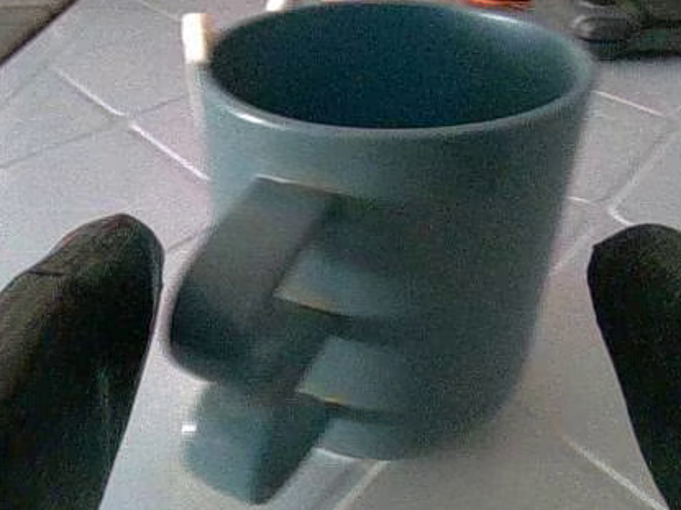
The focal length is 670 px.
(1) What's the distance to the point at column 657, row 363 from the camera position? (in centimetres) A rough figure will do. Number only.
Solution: 8
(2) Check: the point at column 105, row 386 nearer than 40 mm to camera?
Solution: nope
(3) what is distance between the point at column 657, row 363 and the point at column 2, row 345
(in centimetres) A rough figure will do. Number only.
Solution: 7
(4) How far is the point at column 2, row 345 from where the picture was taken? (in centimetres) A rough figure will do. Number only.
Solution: 6
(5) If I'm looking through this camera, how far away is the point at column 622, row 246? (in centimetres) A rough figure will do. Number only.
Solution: 9
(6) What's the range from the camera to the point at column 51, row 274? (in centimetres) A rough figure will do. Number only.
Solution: 8
